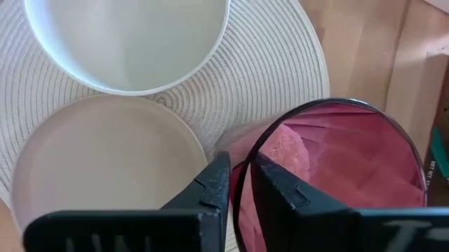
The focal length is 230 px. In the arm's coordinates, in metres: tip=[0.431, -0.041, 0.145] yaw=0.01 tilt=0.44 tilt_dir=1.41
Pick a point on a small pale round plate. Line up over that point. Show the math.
Small pale round plate: at (111, 156)
Where the gripper would land: (221, 151)
Gap right in the picture ≈ -0.114 m
Gap up in the picture ≈ -0.005 m
Picture right, in the arm's axes = (cos(yaw), sin(yaw)) = (cos(0.01), sin(0.01)) = (1.000, 0.010)
Picture up, in the arm's axes = (-sin(yaw), cos(yaw)) = (-0.010, 1.000)
Move = gap right × picture right + gap up × picture up = -0.114 × (1.000, 0.010) + (-0.005) × (-0.010, 1.000) = (-0.114, -0.006) m
New position = tip + move = (0.431, -0.041) + (-0.114, -0.006) = (0.317, -0.047) m
Distance to move = √((-0.114)² + (-0.006)²) = 0.114 m
Already lined up (within 0.02 m)? 0.114 ≥ 0.02, so no
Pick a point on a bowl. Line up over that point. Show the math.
Bowl: at (130, 45)
Where the gripper would land: (221, 151)
Gap right in the picture ≈ -0.092 m
Gap up in the picture ≈ 0.104 m
Picture right, in the arm's axes = (cos(yaw), sin(yaw)) = (cos(0.01), sin(0.01)) = (1.000, 0.010)
Picture up, in the arm's axes = (-sin(yaw), cos(yaw)) = (-0.010, 1.000)
Move = gap right × picture right + gap up × picture up = -0.092 × (1.000, 0.010) + 0.104 × (-0.010, 1.000) = (-0.093, 0.103) m
New position = tip + move = (0.431, -0.041) + (-0.093, 0.103) = (0.338, 0.062) m
Distance to move = √((-0.093)² + 0.103²) = 0.139 m
Already lined up (within 0.02 m)? 0.139 ≥ 0.02, so no
